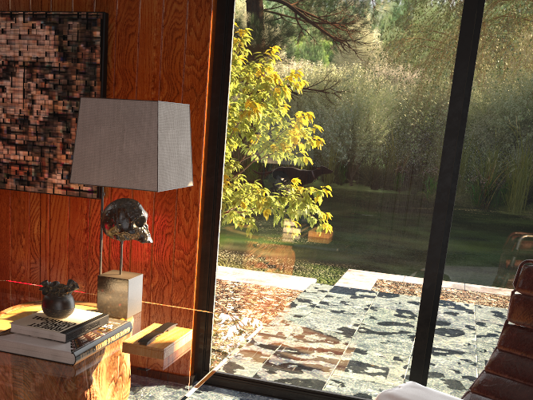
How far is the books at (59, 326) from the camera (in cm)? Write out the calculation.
Edge pixels: (10, 330), (108, 320)
True span ≈ 30.2 cm
Span in pixels = √((108 - 10)² + (330 - 320)²) = 99 px
Focal length ≈ 710 px
Distance = focal length × true span / span in pixels = 710 × 30.2 / 99 = 216.6 cm
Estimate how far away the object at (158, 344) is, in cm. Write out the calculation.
Edge pixels: (129, 336), (187, 344)
True span ≈ 18.1 cm
Span in pixels = √((187 - 129)² + (344 - 336)²) = 59 px
Distance = focal length × true span / span in pixels = 710 × 18.1 / 59 = 217.8 cm
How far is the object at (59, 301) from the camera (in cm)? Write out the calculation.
Edge pixels: (57, 281), (57, 318)
True span ≈ 11.5 cm
Span in pixels = 318 - 281 = 37 px
Distance = focal length × true span / span in pixels = 710 × 11.5 / 37 = 220.7 cm
